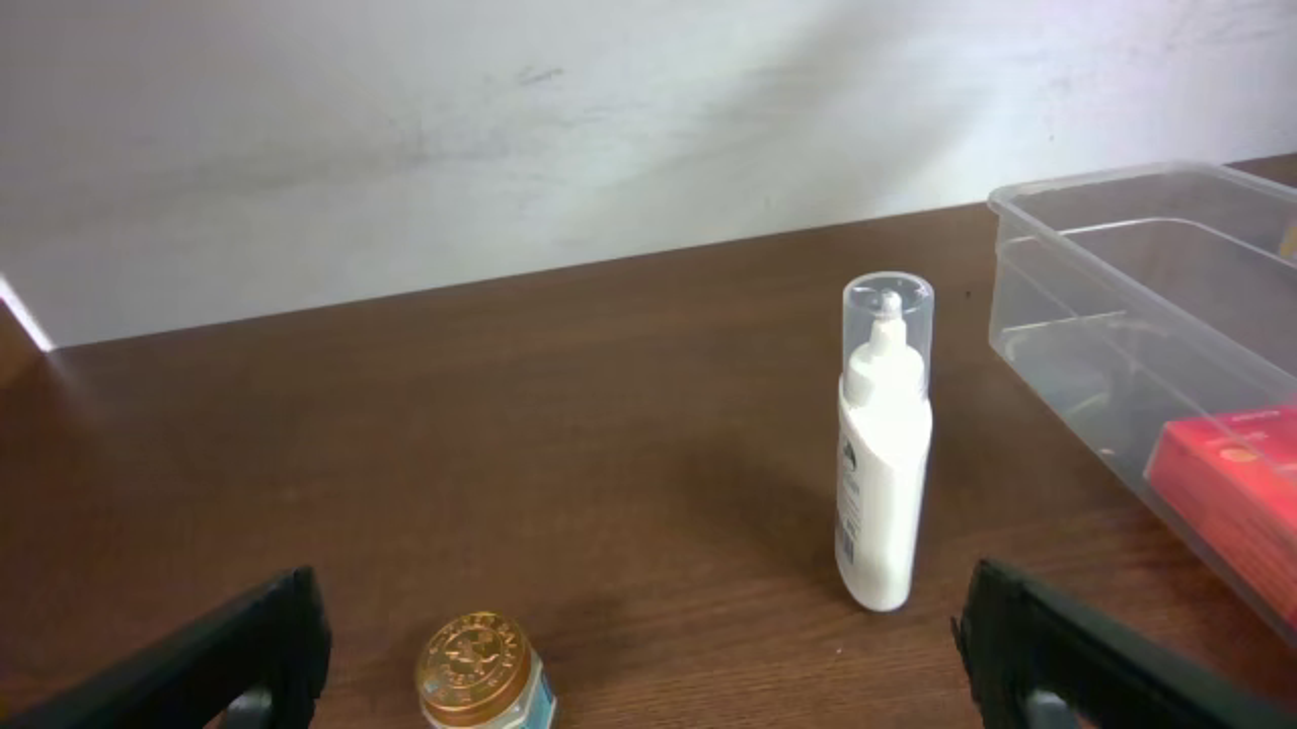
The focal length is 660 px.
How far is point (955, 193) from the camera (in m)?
0.62
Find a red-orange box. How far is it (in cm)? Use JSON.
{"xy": [1223, 464], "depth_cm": 25.5}
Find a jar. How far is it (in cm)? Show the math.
Position in the image: (479, 671)
Endpoints: (416, 670), (542, 670)
Apparent span = 542 - 416 = 126 px
Physical span ~ 4.3 cm
Depth = focal length * physical span / apparent span = 660 * 4.3 / 126 = 22.5 cm
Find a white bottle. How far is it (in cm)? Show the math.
Position in the image: (884, 412)
Endpoints: (840, 441), (929, 443)
Apparent span = sqrt((929 - 840)**2 + (443 - 441)**2) = 89 px
Physical span ~ 3.0 cm
Depth = focal length * physical span / apparent span = 660 * 3.0 / 89 = 22.2 cm
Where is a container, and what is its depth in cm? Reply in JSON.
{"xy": [1146, 252], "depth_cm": 40.3}
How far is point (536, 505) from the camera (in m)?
0.36
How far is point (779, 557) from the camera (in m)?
0.31
